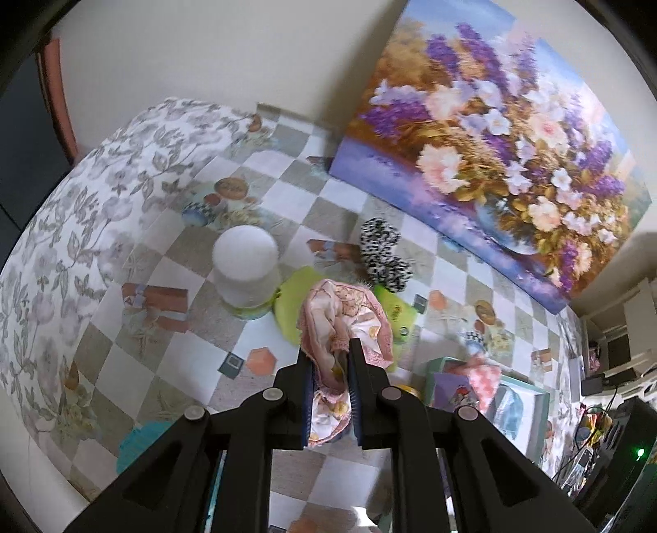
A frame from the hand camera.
Relative to the camera, the checkered bench at (288, 181) is deeper than the bunched pink printed cloth at (343, 316) by 0.226 meters.
Of the two, the spot at (167, 340) and the spot at (139, 170), the farther is the spot at (139, 170).
From the viewpoint of this photo, the spot at (412, 285) is 0.332 meters away.
The range from the camera to the spot at (499, 386) is 0.290 meters.
When the spot at (182, 300) and the spot at (358, 303) are compared by camera distance, the farther is the spot at (182, 300).
